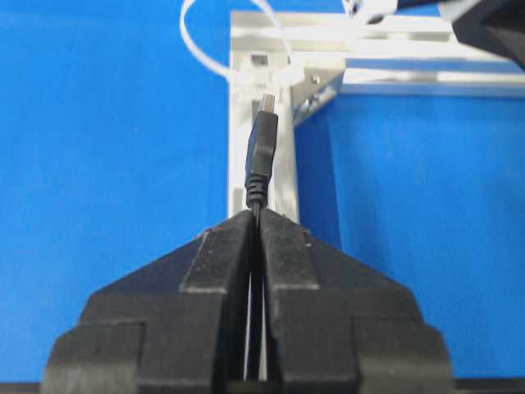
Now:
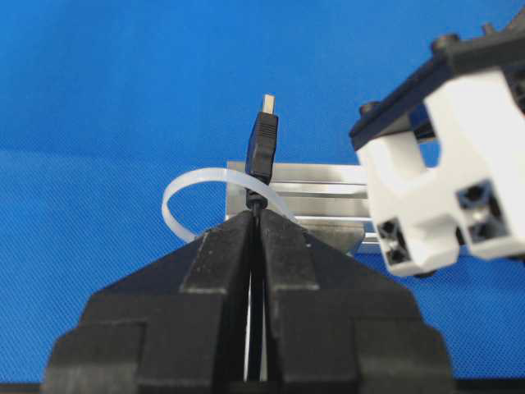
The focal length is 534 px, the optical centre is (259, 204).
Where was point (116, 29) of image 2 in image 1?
out of view
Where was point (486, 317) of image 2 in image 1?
[448, 140]
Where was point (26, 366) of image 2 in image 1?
[75, 173]
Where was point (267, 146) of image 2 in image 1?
moved
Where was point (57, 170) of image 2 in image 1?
[87, 32]
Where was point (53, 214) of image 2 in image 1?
[88, 65]
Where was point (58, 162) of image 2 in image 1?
[88, 25]
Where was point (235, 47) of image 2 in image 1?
out of view
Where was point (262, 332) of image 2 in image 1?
moved
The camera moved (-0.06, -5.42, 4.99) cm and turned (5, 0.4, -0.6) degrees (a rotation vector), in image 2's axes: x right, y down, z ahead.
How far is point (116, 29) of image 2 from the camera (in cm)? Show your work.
In image 1: out of view, so can't triangulate
Estimated depth: about 31.4 cm
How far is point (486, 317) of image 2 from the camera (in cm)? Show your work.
In image 1: (448, 140)
Lens distortion: small
Corrected for the turn = (448, 140) rotated by (-5, -0.4, 0.6) degrees = (443, 189)
Shift in y = 189 - 317 = -128 px
Pixels from centre = 189 - 204 = -15 px
Depth = (focal length * move down - pixels from centre * move ahead) / shift = (534 * (-5.42) - (-15) * 4.99) / (-128) = (-2894.28 - (-74.85)) / (-128) = -2819.43 / (-128) = 22.0 cm
